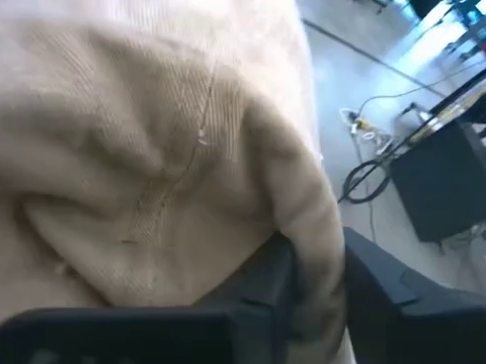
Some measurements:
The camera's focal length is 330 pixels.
You point straight at the beige hat @ (315, 229) after moving 2 mm to the left and 11 mm up.
